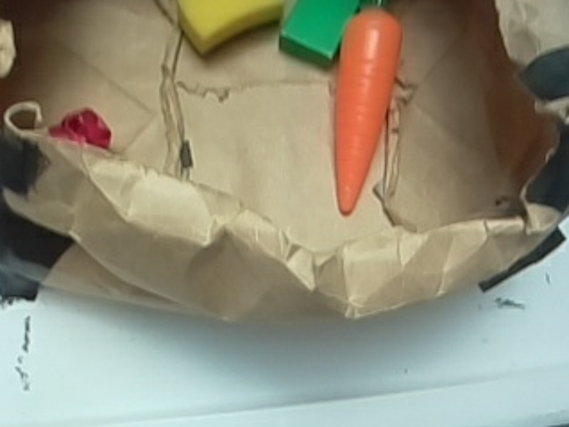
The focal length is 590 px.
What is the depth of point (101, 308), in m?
0.275
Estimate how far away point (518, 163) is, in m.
0.254
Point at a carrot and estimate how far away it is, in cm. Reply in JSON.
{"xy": [364, 99], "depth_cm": 26.6}
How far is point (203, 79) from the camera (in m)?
0.285
